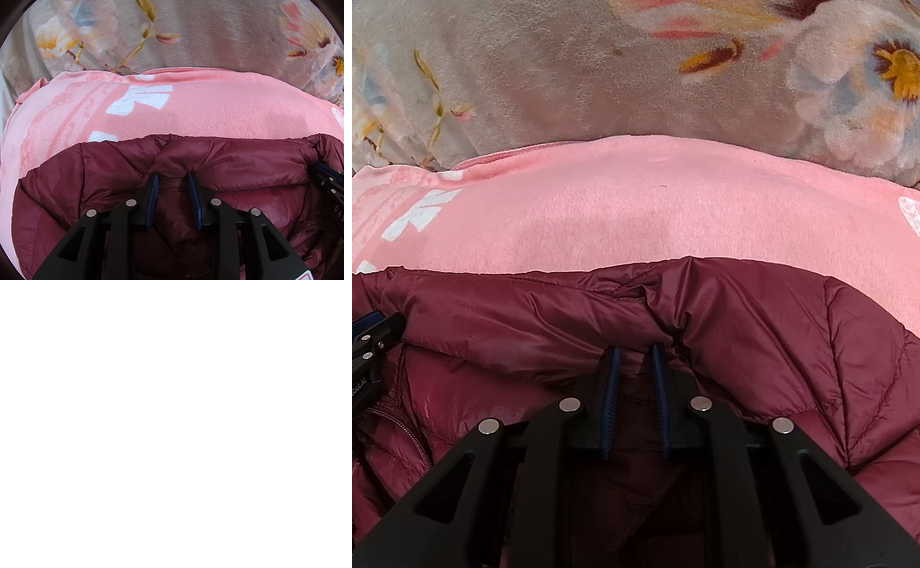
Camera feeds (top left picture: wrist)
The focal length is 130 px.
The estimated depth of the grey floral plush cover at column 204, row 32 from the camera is 159 mm.
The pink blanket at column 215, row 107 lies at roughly 165 mm from the camera.
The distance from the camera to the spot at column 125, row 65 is 248 mm.
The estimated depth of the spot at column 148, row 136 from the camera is 136 mm.
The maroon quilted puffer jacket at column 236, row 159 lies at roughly 109 mm from the camera.
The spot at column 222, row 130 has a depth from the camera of 146 mm.
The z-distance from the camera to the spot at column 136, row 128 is 158 mm.
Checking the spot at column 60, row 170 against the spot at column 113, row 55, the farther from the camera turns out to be the spot at column 113, row 55.
